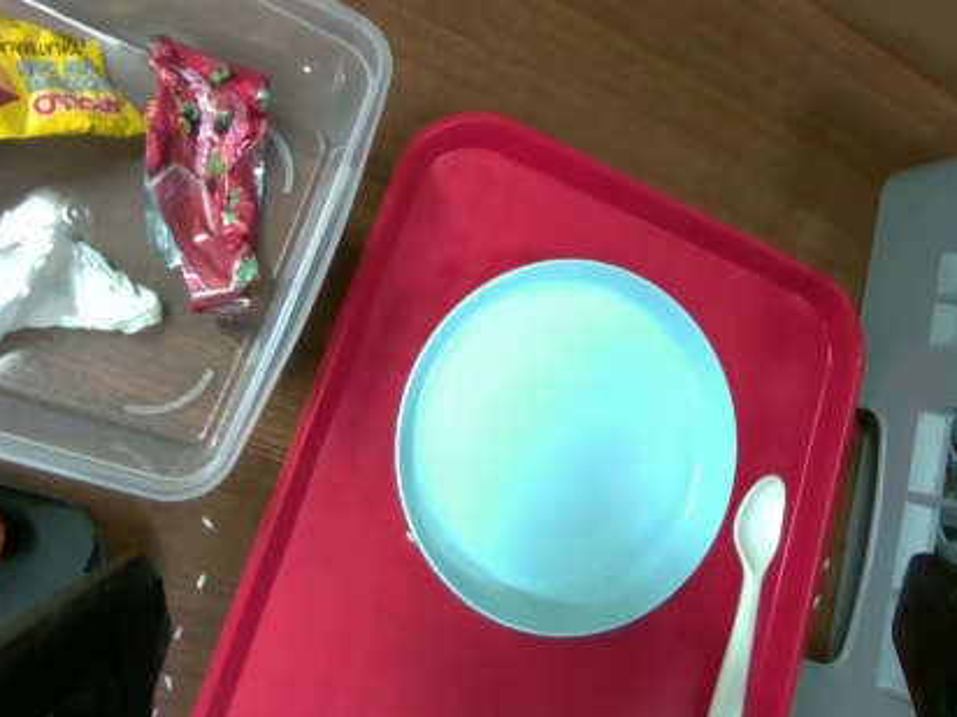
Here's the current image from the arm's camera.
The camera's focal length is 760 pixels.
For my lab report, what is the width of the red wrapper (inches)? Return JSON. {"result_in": 1.8}
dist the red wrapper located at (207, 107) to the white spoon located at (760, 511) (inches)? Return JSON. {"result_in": 13.8}
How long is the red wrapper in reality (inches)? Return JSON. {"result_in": 4.3}
